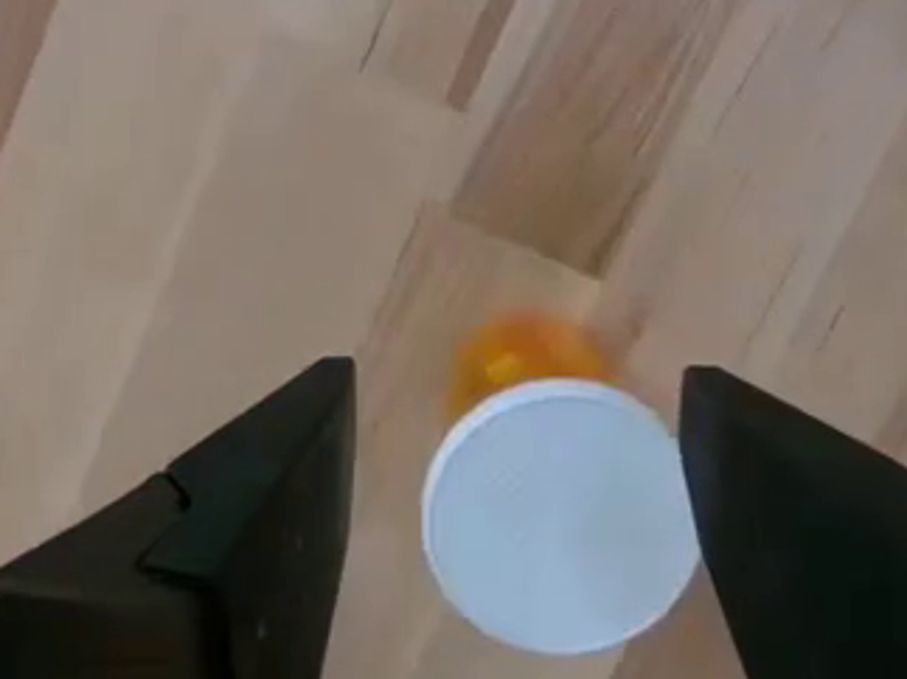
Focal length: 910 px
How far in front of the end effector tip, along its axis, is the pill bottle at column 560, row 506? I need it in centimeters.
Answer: 2.6
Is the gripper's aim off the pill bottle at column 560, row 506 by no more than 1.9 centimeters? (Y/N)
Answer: N
